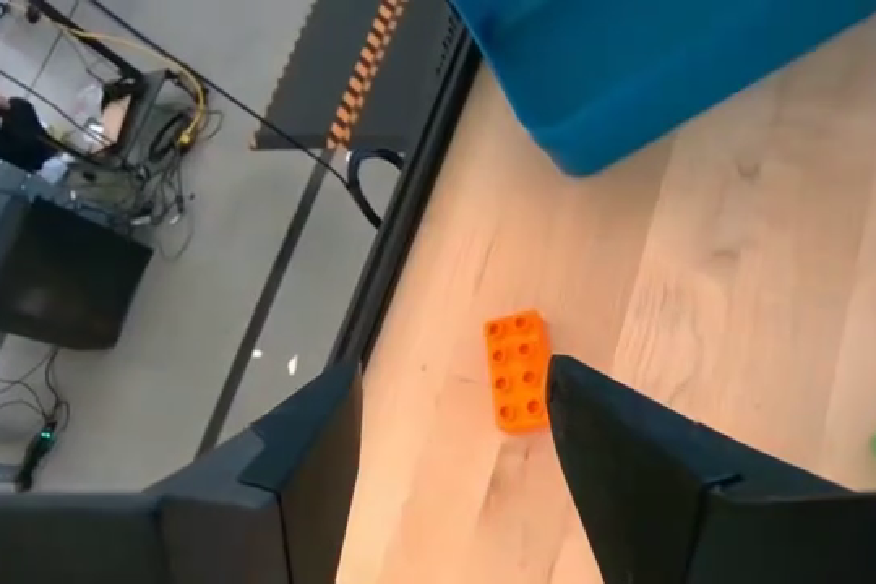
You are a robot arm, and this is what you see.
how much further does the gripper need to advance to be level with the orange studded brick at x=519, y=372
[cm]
16.2 cm
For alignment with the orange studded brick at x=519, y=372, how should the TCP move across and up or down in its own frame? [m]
right 0.053 m and down 0.083 m
